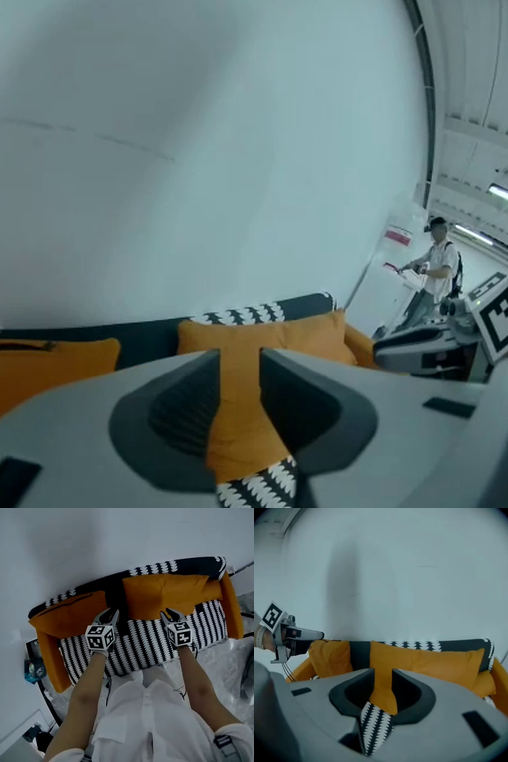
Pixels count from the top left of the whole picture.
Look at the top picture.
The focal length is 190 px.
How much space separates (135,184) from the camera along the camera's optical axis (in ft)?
0.778

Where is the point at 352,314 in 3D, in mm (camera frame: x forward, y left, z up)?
(1413, -788, -477)

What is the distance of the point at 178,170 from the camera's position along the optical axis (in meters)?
0.272

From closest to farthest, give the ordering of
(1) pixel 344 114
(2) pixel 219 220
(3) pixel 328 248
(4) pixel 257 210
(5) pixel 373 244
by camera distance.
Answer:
(2) pixel 219 220 < (4) pixel 257 210 < (1) pixel 344 114 < (3) pixel 328 248 < (5) pixel 373 244

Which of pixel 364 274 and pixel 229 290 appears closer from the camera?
pixel 229 290

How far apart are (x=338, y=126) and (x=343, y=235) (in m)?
0.464

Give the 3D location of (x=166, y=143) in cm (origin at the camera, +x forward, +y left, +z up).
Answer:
(24.2, 12.6, 16.4)

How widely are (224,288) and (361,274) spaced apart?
1.310 metres

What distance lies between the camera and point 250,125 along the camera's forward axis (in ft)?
1.040

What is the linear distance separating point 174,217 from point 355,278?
134.5 cm

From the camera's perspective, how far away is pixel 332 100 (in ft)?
1.410

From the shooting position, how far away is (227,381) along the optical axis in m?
0.300

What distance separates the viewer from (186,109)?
237 millimetres

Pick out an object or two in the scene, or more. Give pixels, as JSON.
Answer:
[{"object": "person", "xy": [441, 265]}]

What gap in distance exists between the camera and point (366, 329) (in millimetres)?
1342

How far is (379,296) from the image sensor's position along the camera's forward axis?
130.2 cm

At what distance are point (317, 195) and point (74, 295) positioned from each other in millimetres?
617

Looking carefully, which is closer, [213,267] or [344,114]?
[213,267]
